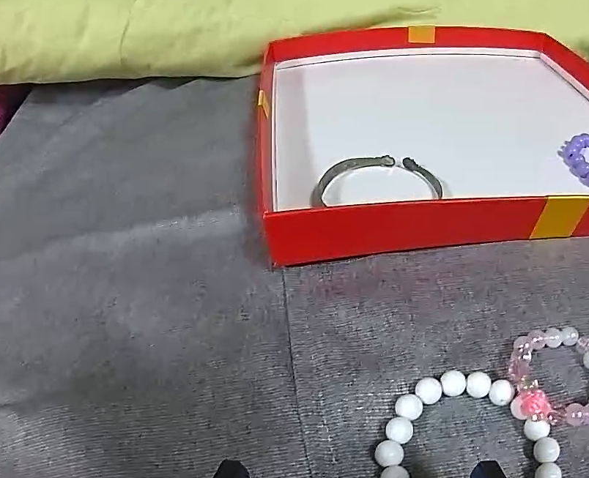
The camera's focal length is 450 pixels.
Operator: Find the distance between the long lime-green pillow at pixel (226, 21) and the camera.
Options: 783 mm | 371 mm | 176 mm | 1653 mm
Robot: 371 mm
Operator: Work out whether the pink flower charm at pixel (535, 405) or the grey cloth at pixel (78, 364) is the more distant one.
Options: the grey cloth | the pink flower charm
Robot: the grey cloth
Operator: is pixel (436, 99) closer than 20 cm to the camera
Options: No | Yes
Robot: No
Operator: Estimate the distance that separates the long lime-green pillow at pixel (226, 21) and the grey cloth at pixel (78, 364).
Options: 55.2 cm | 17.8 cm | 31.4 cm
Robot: 31.4 cm
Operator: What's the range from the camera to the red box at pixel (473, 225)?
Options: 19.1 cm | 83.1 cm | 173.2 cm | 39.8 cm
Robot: 19.1 cm
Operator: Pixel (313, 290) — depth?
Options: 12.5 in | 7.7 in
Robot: 7.7 in
